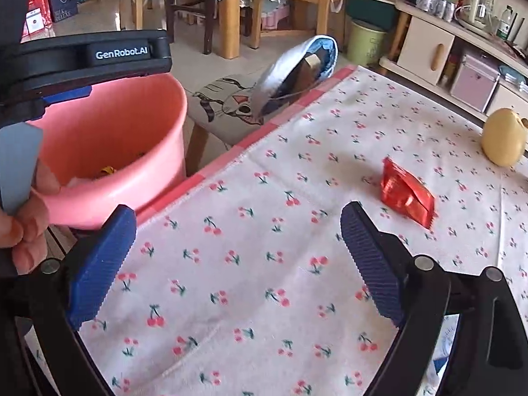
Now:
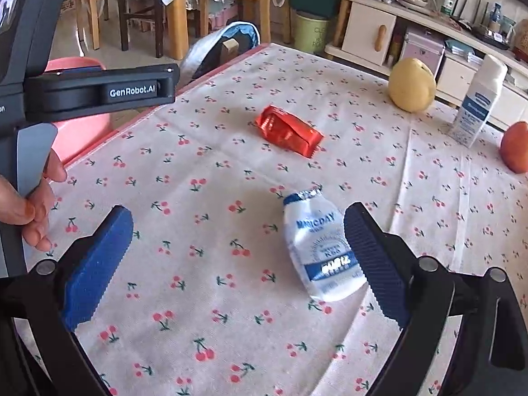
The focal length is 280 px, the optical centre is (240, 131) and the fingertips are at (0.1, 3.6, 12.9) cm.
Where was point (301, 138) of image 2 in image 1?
[421, 204]
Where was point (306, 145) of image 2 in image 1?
[425, 212]
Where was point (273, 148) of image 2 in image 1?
[391, 213]
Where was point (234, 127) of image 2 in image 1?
[346, 183]
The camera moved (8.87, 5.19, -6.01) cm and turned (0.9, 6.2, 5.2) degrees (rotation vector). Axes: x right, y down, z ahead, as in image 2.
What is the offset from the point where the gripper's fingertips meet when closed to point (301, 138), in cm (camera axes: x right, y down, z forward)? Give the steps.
Match in image 1: (421, 204)
Lens distortion: too large to triangulate
Estimated depth: about 29.6 cm
Right of the camera = (x - centre x) * depth / focal length = (301 - 240) * 29.6 / 280 = 6.4 cm
Down from the camera = (y - centre y) * depth / focal length = (138 - 131) * 29.6 / 280 = 0.7 cm
Offset = (right, down, depth) - fingertips = (6.4, 0.7, 29.6) - (0.1, 3.6, 12.9) = (6.3, -2.9, 16.7) cm
Would closing now pinch that exact spot? no
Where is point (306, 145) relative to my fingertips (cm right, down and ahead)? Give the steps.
Match in image 1: (425, 212)
Lens distortion: too large to triangulate
Estimated depth: about 29.4 cm
Right of the camera = (x - centre x) * depth / focal length = (306 - 240) * 29.4 / 280 = 6.9 cm
Down from the camera = (y - centre y) * depth / focal length = (145 - 131) * 29.4 / 280 = 1.5 cm
Offset = (right, down, depth) - fingertips = (6.9, 1.5, 29.4) - (0.1, 3.6, 12.9) = (6.8, -2.1, 16.5) cm
Would closing now pinch that exact spot? no
